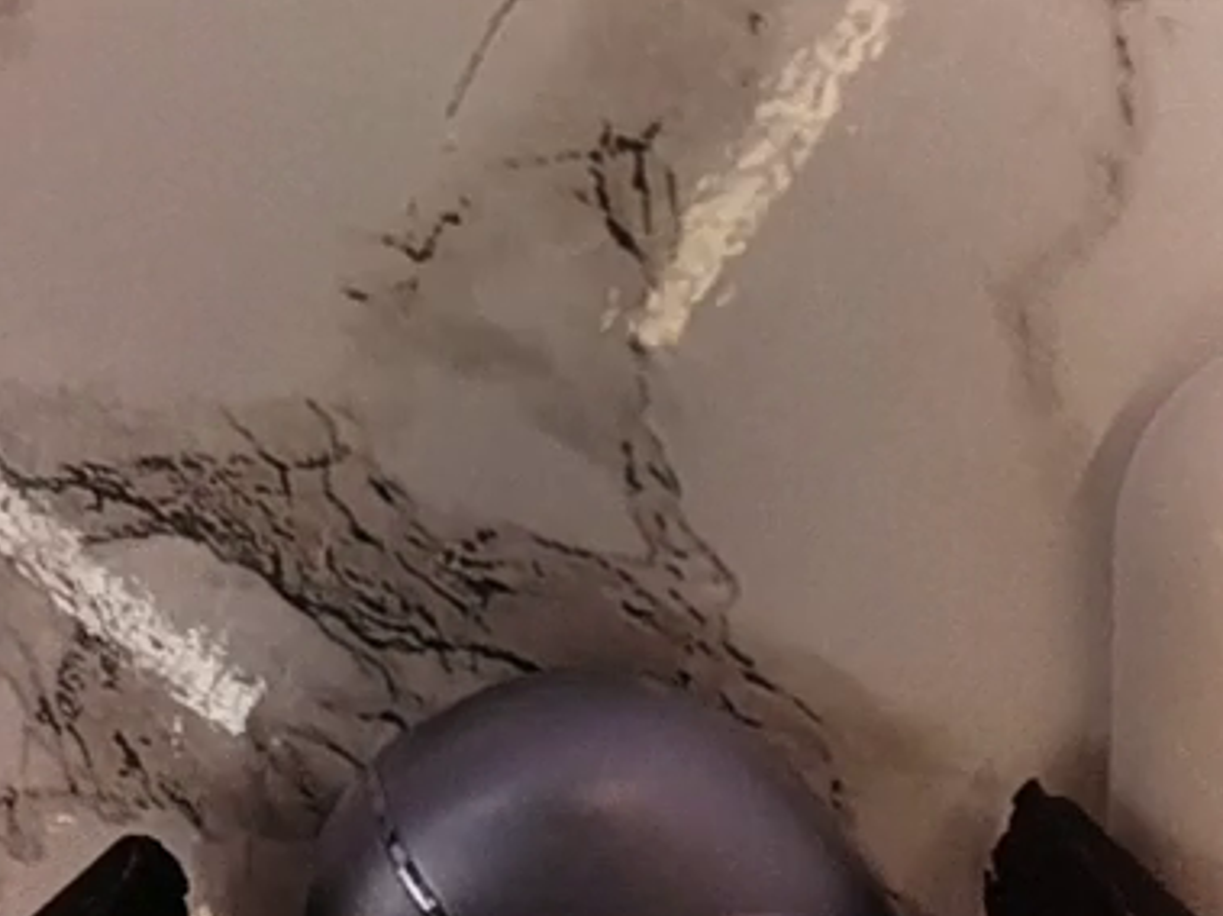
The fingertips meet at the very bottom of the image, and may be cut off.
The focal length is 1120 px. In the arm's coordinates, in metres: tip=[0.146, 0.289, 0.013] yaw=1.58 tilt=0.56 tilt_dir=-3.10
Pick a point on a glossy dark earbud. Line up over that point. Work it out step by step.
Glossy dark earbud: pixel (582, 911)
Where the gripper would land: (573, 901)
Gap right in the picture ≈ 0.000 m
Gap up in the picture ≈ 0.004 m
Picture right, in the arm's axes = (cos(yaw), sin(yaw)) = (cos(1.58), sin(1.58)) = (-0.009, 1.000)
Picture up, in the arm's axes = (-sin(yaw), cos(yaw)) = (-1.000, -0.009)
Move = gap right · picture right + gap up · picture up = 0.000 · (-0.009, 1.000) + 0.004 · (-1.000, -0.009) = (-0.004, 0.000) m
Goal = tip + move = (0.146, 0.289) + (-0.004, 0.000) = (0.142, 0.289) m
Length of the move = √((-0.004)² + 0.000²) = 0.004 m
Lined up already (within 0.02 m)? 0.004 < 0.02, so yes
